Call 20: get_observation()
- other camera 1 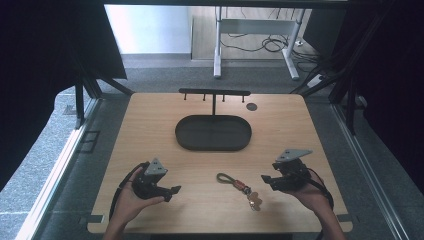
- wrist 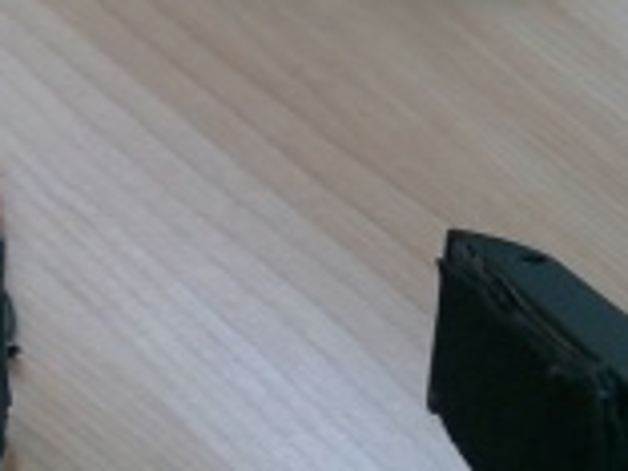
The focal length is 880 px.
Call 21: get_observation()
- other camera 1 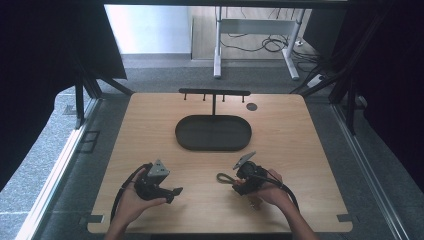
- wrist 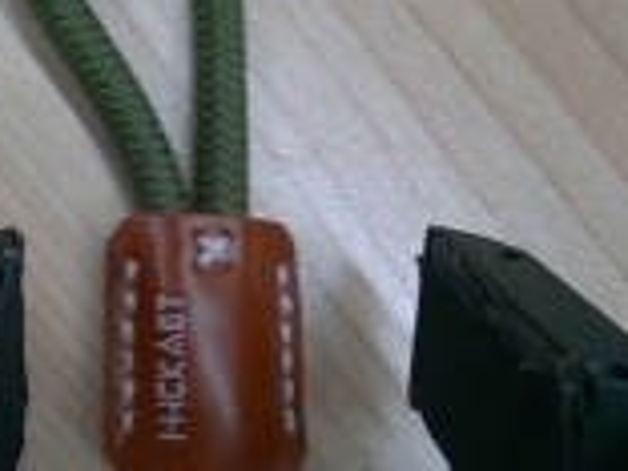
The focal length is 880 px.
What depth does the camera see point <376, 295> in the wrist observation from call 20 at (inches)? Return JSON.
{"estimate_in": 8.7}
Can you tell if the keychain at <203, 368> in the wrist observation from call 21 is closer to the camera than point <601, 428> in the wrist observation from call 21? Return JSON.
{"estimate": false}
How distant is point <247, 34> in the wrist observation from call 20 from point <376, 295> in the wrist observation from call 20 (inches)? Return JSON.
{"estimate_in": 3.2}
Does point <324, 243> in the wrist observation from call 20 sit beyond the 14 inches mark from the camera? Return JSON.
{"estimate": false}
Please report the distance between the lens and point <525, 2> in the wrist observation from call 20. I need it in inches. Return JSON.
{"estimate_in": 10.4}
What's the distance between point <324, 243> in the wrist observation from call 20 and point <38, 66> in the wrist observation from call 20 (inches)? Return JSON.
{"estimate_in": 3.5}
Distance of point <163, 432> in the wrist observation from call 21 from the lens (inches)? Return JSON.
{"estimate_in": 4.1}
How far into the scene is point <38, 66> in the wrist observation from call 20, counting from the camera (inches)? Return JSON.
{"estimate_in": 8.9}
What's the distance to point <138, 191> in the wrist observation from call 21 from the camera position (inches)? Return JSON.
{"estimate_in": 4.5}
